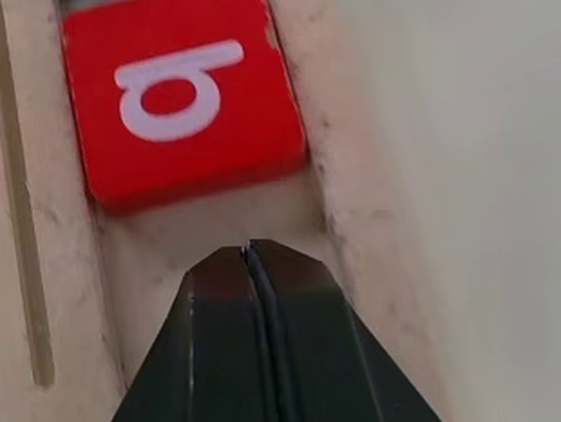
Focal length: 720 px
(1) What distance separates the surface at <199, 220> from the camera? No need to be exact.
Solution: 11 centimeters
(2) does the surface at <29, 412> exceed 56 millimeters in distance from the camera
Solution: yes
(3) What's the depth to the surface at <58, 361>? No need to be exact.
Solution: 10 centimeters
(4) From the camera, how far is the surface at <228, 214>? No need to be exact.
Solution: 11 centimeters
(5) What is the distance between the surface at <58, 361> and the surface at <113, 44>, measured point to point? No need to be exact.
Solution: 5 centimeters
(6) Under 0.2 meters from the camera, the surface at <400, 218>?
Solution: yes
